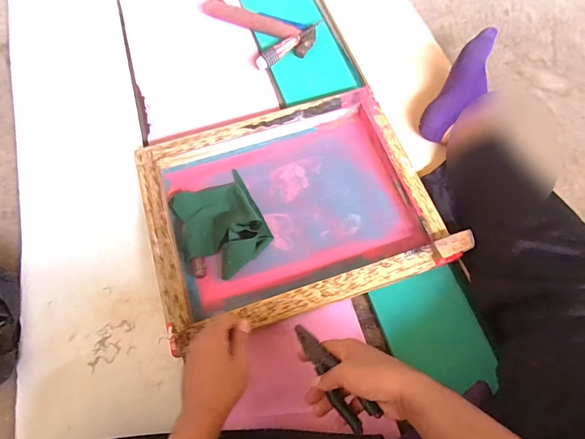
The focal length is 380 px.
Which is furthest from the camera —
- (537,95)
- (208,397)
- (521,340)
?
(537,95)

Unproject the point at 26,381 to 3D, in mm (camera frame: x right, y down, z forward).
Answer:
(-388, 235, 552)

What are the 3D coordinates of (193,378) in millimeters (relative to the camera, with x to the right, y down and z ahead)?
(-117, 188, 447)

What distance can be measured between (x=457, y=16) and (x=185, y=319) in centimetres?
86.9

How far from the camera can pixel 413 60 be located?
807mm

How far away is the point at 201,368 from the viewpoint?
45.2cm

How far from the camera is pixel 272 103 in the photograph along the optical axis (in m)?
0.777

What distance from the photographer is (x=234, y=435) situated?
1.717 ft

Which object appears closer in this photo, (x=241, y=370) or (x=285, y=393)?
(x=241, y=370)

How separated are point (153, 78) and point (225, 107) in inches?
6.22

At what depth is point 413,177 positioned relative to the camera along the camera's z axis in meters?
0.663

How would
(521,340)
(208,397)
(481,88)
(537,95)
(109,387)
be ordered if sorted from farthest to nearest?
(537,95), (481,88), (109,387), (521,340), (208,397)

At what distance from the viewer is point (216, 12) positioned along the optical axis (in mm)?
837

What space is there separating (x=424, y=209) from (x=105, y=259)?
552 millimetres

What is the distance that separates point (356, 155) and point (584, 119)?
476 millimetres

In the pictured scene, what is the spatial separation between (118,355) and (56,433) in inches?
5.04

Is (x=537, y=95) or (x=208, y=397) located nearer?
(x=208, y=397)

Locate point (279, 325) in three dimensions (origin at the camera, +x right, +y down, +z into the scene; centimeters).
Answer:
(-2.1, 16.5, 59.0)

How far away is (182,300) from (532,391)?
493 mm

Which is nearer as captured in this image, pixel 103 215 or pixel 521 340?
pixel 521 340

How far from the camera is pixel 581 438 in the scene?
41.9 cm

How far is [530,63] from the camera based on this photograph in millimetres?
835

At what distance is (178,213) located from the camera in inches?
26.12
